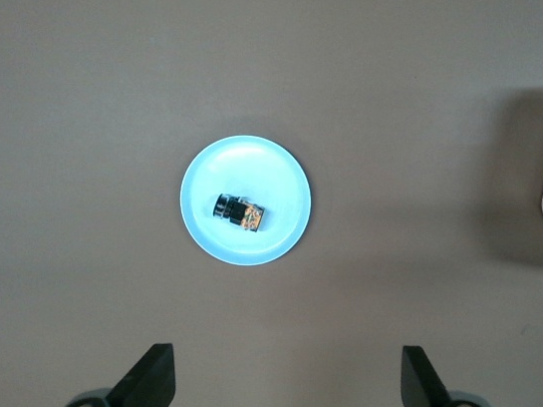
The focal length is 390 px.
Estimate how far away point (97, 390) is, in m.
0.606
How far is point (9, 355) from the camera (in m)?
0.599
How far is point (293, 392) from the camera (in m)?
0.613
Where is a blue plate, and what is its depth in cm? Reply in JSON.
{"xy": [250, 167], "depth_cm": 55.4}
